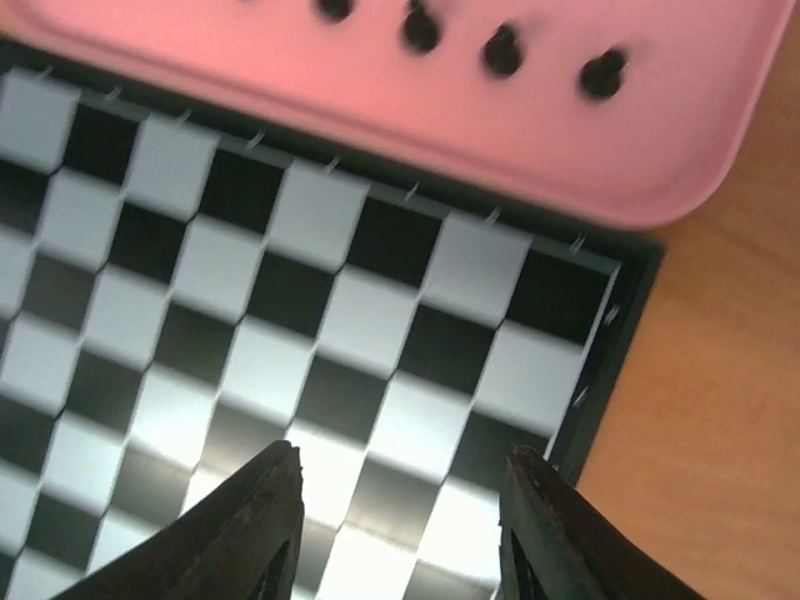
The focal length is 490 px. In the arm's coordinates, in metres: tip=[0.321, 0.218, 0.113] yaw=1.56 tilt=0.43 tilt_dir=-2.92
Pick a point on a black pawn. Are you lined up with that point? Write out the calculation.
Black pawn: at (501, 50)
Going straight down, the gripper lands at: (432, 382)
Gap right in the image ≈ 0.024 m
Gap up in the image ≈ 0.124 m
Image right, in the arm's axes = (cos(yaw), sin(yaw)) = (cos(1.56), sin(1.56)) = (0.011, 1.000)
Image up, in the arm's axes = (-sin(yaw), cos(yaw)) = (-1.000, 0.011)
Move = gap right × image right + gap up × image up = 0.024 × (0.011, 1.000) + 0.124 × (-1.000, 0.011) = (-0.124, 0.025) m
Target = tip + move = (0.321, 0.218) + (-0.124, 0.025) = (0.197, 0.243) m
Distance to move = √((-0.124)² + 0.025²) = 0.126 m
Lined up (within 0.02 m)? 0.126 ≥ 0.02, so no
